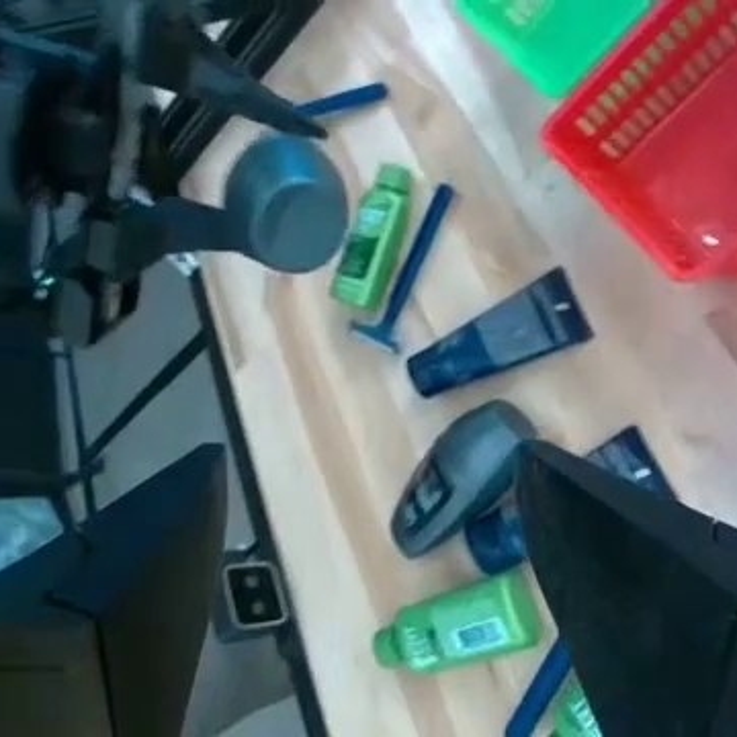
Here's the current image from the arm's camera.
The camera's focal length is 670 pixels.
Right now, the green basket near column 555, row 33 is 38.0 centimetres from the gripper tips.
